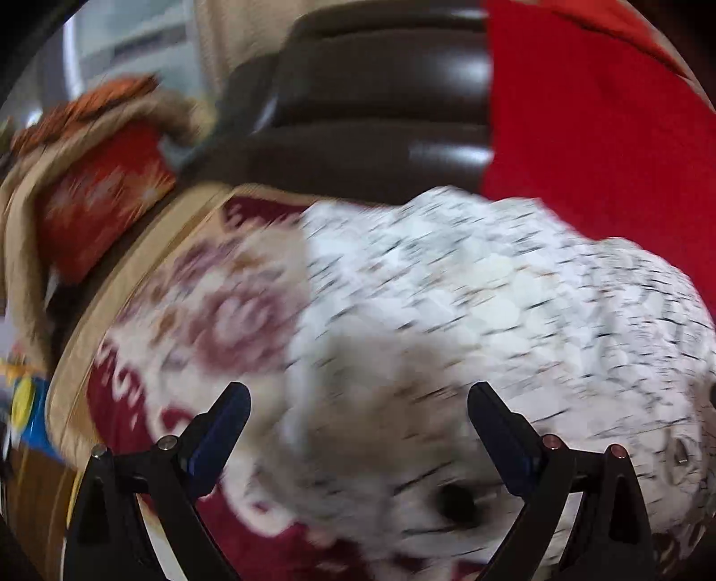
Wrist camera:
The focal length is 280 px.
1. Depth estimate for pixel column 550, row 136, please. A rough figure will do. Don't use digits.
Two hundred eighty-four millimetres
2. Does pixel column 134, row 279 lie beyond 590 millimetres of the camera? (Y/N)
N
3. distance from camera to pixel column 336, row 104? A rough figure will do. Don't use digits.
Four hundred fifty-eight millimetres
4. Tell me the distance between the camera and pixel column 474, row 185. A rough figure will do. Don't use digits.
Three hundred fifty-nine millimetres
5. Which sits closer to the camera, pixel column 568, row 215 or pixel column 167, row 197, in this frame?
Pixel column 568, row 215
